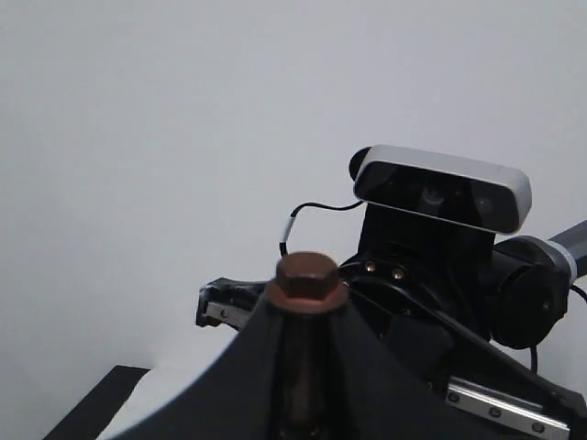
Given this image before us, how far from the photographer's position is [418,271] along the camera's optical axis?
0.684 ft

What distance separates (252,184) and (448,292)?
0.54 m

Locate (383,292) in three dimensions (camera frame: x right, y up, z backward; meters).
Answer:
(0.037, -0.039, -0.188)

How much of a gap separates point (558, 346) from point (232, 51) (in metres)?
0.68

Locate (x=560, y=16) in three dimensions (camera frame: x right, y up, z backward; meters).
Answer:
(0.353, 0.244, -0.605)

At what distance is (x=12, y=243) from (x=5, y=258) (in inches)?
1.37

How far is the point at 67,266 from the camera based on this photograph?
0.81m

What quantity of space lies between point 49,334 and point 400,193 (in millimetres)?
863

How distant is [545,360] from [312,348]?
0.78 m

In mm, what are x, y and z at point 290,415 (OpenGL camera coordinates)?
(-1, -51, -108)

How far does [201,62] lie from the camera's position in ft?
2.23

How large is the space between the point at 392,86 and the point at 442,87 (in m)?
0.07

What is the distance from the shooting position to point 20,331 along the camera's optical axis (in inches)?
33.87

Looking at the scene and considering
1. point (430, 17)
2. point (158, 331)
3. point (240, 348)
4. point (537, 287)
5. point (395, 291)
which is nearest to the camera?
point (240, 348)

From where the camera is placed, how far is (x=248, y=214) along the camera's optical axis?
745mm

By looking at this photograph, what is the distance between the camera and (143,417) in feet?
2.35

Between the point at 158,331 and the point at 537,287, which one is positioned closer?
the point at 537,287

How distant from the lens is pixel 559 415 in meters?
0.16

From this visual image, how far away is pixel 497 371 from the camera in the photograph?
0.578 feet

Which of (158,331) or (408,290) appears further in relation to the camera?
(158,331)

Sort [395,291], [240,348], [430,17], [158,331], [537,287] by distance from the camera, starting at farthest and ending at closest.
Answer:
[158,331]
[430,17]
[537,287]
[395,291]
[240,348]

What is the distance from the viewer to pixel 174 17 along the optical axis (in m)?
0.67
